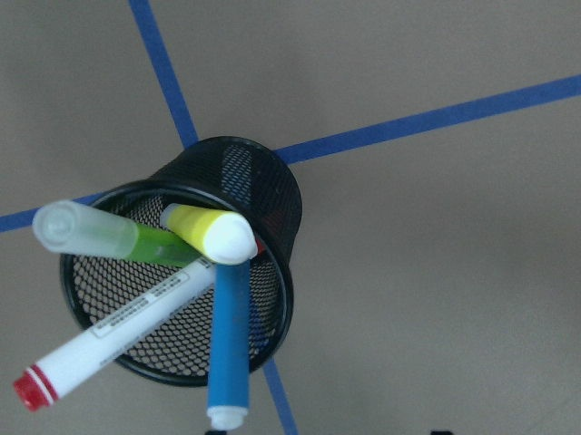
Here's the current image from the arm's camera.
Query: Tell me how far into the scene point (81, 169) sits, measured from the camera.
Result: Approximately 24.6 cm.
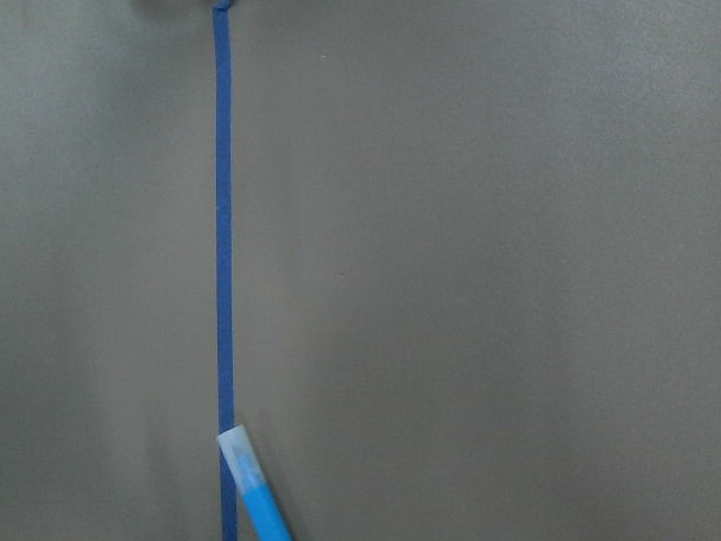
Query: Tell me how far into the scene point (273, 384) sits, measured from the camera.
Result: Approximately 31.8 cm.
